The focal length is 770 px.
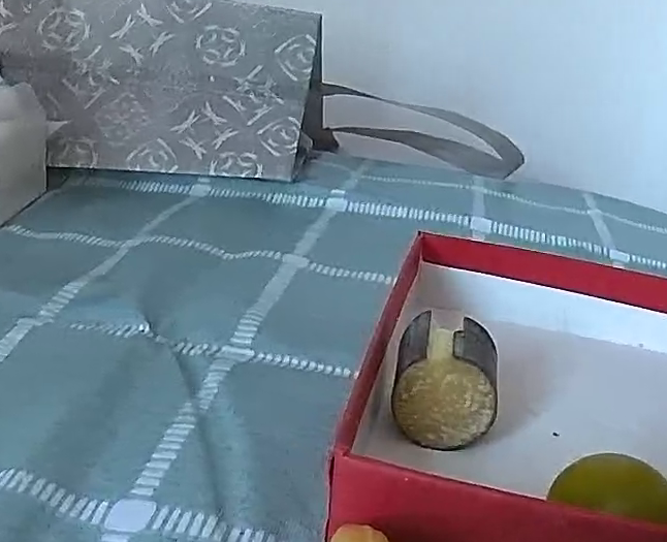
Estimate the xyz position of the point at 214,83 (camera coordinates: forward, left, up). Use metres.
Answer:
(0.505, 0.079, 0.128)

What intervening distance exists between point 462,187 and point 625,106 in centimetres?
29.2

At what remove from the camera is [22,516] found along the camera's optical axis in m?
0.193

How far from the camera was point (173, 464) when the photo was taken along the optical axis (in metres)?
0.223

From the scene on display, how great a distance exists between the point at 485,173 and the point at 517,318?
0.992ft

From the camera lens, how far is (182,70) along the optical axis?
503 millimetres

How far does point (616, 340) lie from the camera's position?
1.103 feet

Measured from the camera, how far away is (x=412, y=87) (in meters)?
0.783

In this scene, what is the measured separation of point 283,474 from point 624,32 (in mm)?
670

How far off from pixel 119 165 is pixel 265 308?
0.706 feet

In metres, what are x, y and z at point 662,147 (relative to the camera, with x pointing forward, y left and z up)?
(0.761, -0.341, 0.144)

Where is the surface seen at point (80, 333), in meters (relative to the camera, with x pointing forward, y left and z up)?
(0.297, 0.101, -0.022)

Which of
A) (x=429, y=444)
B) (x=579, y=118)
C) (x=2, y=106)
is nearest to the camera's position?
(x=429, y=444)

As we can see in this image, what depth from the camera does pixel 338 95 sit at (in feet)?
2.031

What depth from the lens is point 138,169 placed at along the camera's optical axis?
0.498 m

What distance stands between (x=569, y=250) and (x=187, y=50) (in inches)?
10.91

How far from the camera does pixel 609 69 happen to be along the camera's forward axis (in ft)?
2.444

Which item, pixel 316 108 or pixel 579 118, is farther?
pixel 579 118

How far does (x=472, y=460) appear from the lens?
0.238 m

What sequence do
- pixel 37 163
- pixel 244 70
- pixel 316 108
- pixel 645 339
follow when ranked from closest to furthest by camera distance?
pixel 645 339
pixel 37 163
pixel 244 70
pixel 316 108

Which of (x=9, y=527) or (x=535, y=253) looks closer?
(x=9, y=527)

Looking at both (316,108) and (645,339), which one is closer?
(645,339)

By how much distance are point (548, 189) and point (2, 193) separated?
410 millimetres
